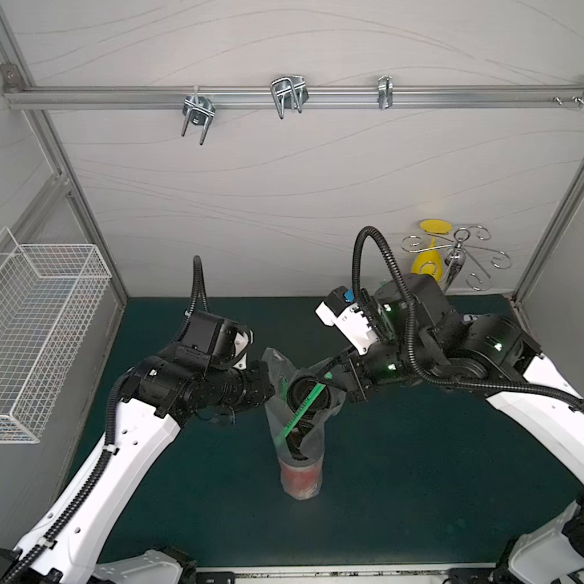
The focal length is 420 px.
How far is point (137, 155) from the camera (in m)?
0.94
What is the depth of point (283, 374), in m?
0.85
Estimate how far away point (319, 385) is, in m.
0.63
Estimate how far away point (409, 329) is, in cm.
46.0
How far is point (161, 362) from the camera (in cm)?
50.4
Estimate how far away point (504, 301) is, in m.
1.26
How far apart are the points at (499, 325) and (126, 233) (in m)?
0.97
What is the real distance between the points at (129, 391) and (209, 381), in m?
0.10
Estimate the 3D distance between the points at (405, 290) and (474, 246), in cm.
53.3
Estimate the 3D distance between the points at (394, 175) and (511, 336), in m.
0.65
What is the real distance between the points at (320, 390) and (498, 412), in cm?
26.0
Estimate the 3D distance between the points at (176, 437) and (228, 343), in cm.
14.0
